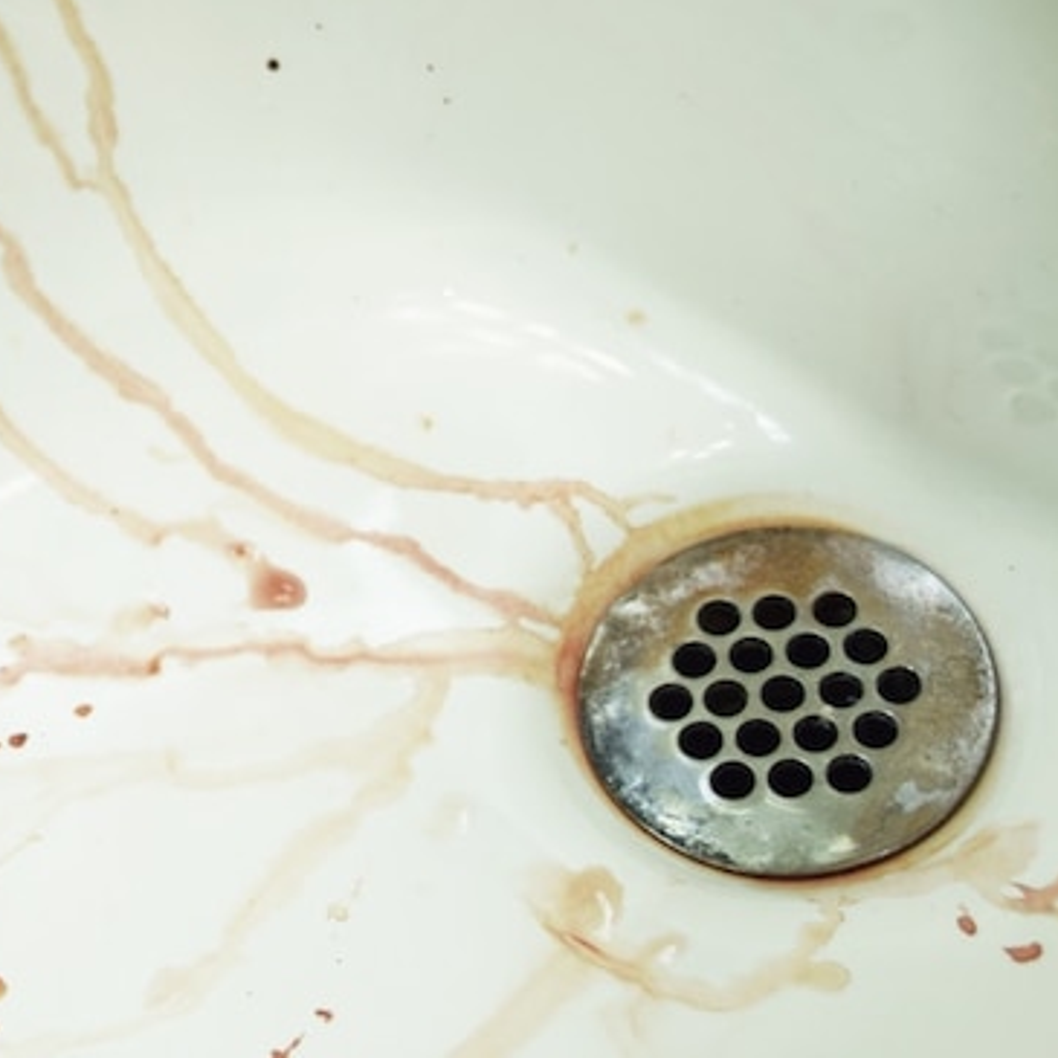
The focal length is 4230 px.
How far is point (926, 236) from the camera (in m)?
0.596
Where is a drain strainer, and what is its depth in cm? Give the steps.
Location: (786, 702)
Edges: (581, 702), (992, 700)
Apparent span = sqrt((992 - 581)^2 + (702 - 700)^2) = 411 px
Physical span ≈ 5.8 cm
Distance = focal length * physical span / apparent span = 4230 * 5.8 / 411 = 59.7 cm
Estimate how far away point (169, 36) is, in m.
0.631
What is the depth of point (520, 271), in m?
0.637
